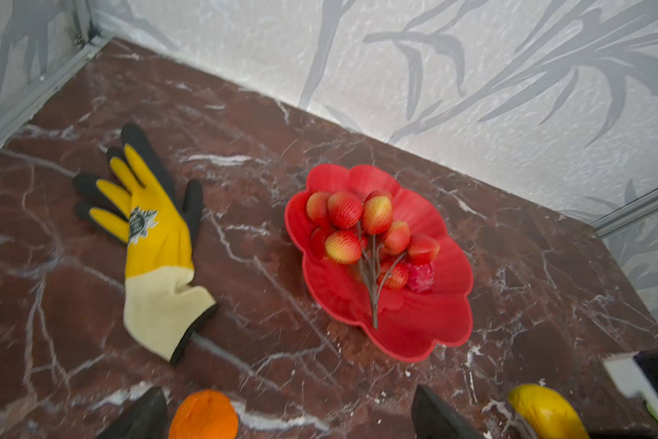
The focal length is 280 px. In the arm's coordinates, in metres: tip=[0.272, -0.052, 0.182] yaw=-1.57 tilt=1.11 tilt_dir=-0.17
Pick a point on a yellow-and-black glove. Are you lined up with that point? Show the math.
Yellow-and-black glove: at (156, 251)
Spot straight below the gripper: (223, 431)
Offset right in the image ~ -0.077 m
Offset up in the image ~ 0.128 m
Image right, in the arm's axes = (cos(yaw), sin(yaw)) = (cos(-1.57), sin(-1.57)) = (0.001, -1.000)
Image up, in the arm's axes = (-sin(yaw), cos(yaw)) = (1.000, 0.001)
Move = offset right * image right + offset up * image up = -0.077 * (0.001, -1.000) + 0.128 * (1.000, 0.001) = (0.128, 0.077) m
Goal = tip + move = (0.272, -0.052) + (0.128, 0.077) = (0.400, 0.025) m
Distance to move = sqrt(0.128**2 + 0.077**2) = 0.149 m
Lined up (within 0.02 m)? 0.149 >= 0.02, so no
